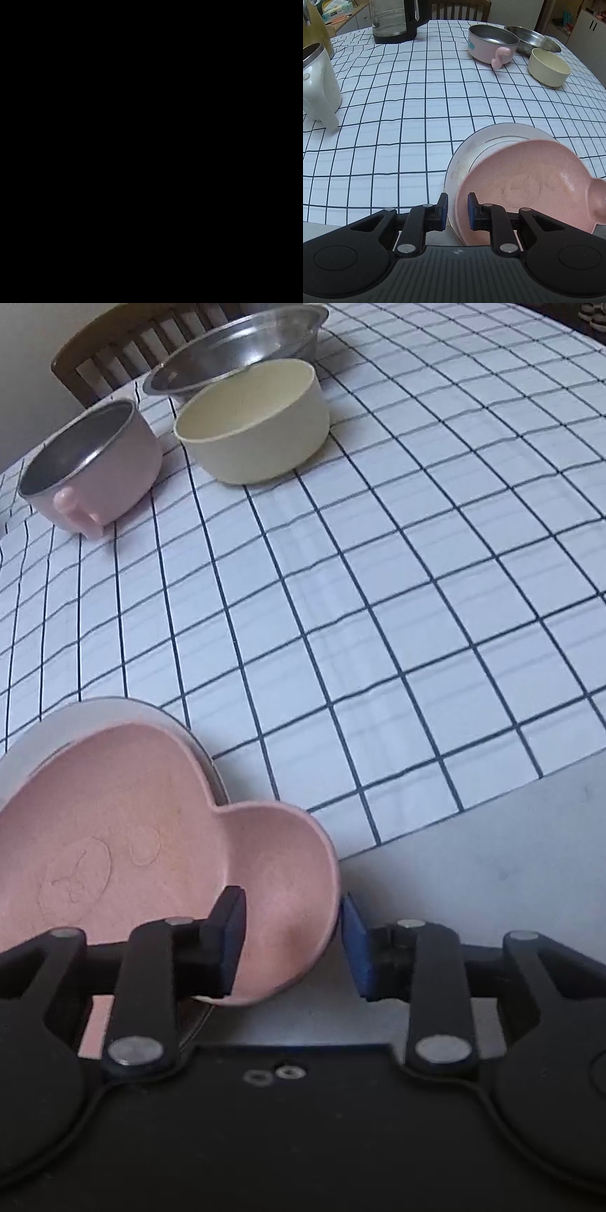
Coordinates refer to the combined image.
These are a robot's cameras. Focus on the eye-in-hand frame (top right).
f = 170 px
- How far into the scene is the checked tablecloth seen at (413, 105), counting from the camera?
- Around 29.5 cm.
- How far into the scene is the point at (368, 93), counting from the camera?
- Around 30.4 cm.
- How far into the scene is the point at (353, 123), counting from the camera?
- Around 26.6 cm.
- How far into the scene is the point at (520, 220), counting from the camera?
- Around 8.9 cm.
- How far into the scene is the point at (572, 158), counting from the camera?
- Around 18.9 cm.
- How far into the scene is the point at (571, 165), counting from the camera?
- Around 18.8 cm.
